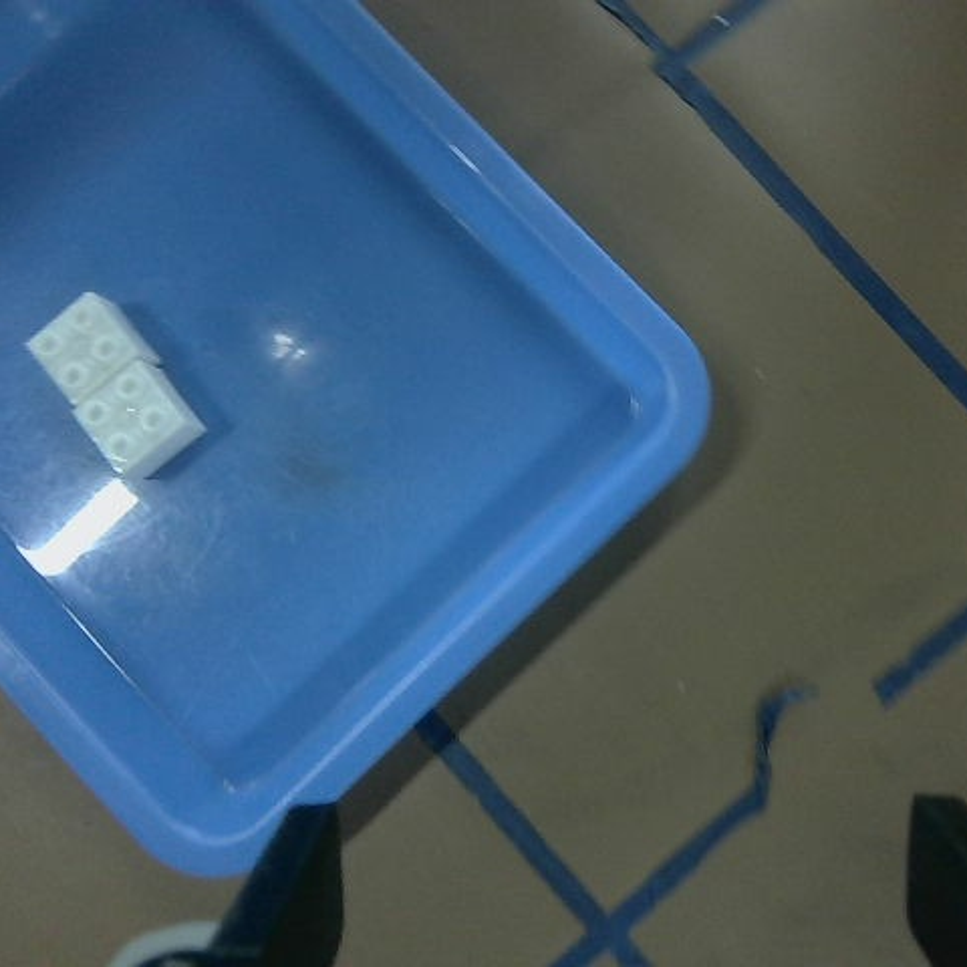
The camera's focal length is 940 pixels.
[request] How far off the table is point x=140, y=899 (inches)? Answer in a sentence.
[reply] Point x=140, y=899 is 0.0 inches above the table.
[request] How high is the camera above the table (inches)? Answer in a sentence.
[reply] The camera is 14.1 inches above the table.
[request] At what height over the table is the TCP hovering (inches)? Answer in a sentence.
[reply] To bring its tips level with the table, the hand must descend 7.7 inches.
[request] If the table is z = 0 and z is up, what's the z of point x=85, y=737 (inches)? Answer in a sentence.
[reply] Point x=85, y=737 is 1.1 inches above the table.
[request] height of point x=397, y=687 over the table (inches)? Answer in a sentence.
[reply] Point x=397, y=687 is 1.1 inches above the table.
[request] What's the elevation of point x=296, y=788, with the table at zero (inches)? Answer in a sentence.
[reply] Point x=296, y=788 is 1.1 inches above the table.
